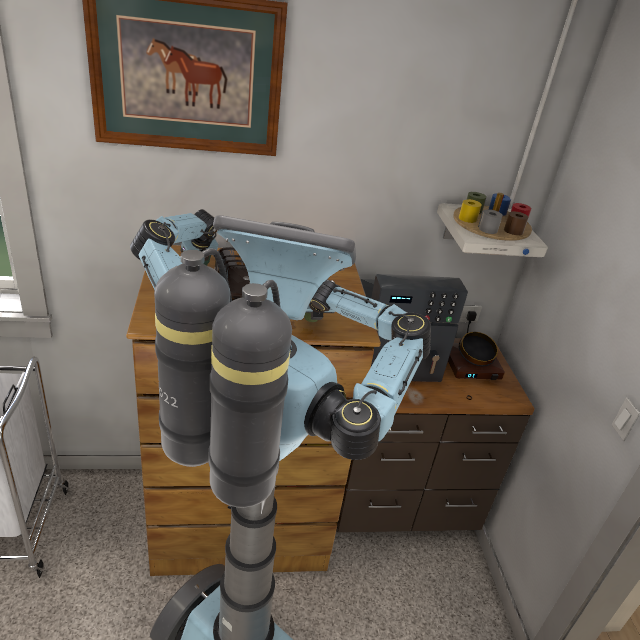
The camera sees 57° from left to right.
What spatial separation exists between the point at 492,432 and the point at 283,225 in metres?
1.409

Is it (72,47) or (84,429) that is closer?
(72,47)

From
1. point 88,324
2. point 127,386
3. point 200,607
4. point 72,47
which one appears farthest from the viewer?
point 127,386

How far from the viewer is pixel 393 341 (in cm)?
137.2

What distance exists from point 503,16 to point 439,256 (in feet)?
2.854

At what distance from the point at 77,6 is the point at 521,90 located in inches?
57.06

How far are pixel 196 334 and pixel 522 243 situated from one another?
131.9 cm

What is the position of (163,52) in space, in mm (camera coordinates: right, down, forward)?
(-488, -835, 1818)

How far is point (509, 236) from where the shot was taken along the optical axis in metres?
1.989

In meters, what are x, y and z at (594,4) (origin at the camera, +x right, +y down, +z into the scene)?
(0.885, -1.018, 1.880)

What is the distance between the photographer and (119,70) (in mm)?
1834

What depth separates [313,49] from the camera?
186.7 centimetres

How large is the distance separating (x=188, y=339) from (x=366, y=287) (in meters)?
1.283

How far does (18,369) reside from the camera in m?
2.239

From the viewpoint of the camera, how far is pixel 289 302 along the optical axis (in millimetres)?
1184

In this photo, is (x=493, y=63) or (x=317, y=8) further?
(x=493, y=63)

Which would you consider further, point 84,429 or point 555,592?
point 84,429

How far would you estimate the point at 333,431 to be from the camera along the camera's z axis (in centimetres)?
118.5

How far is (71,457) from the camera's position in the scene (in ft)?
8.990

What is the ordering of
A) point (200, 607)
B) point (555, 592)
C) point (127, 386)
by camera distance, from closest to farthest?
point (200, 607) < point (555, 592) < point (127, 386)

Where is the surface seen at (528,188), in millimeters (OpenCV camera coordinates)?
(795, -501, 2222)

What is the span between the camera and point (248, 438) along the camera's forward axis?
109.3 cm

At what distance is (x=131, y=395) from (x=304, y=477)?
37.01 inches
